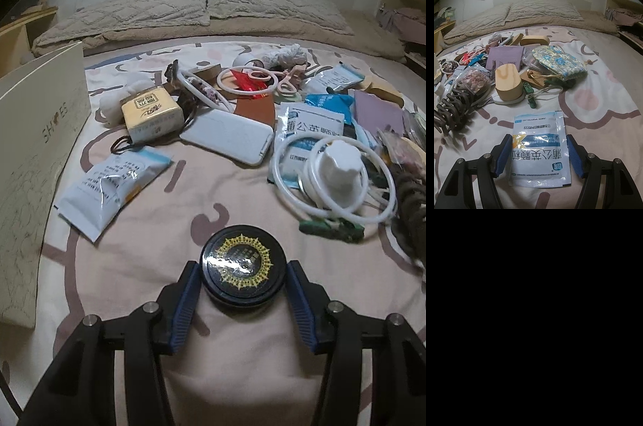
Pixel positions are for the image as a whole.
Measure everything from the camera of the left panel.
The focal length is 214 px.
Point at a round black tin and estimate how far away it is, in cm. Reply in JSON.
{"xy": [243, 264], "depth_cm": 10.3}
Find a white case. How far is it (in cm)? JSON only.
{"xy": [229, 135], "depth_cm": 16.5}
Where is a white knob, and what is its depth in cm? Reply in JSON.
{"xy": [341, 169], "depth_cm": 11.6}
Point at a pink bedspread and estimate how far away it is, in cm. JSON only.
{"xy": [243, 374], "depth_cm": 9.1}
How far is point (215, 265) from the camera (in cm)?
10.3
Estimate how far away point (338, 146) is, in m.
0.122
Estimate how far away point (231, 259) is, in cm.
10.5
